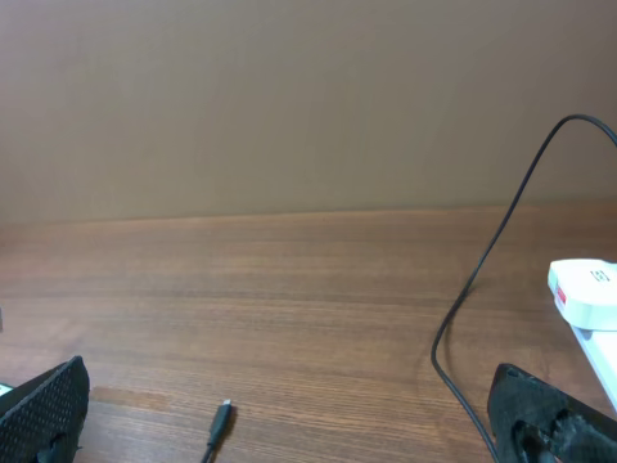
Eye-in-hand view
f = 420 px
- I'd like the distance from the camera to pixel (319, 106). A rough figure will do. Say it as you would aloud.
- Five hundred eighty millimetres.
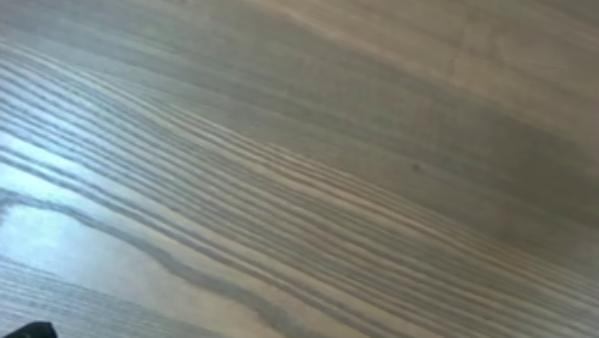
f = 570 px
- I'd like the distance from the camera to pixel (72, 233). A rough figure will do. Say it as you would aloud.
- Four hundred nineteen millimetres.
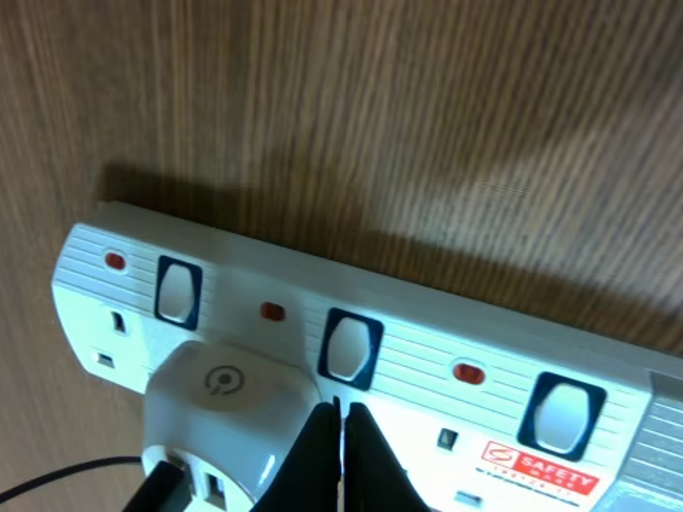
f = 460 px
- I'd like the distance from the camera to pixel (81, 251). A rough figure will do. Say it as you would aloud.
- One hundred forty-five millimetres.
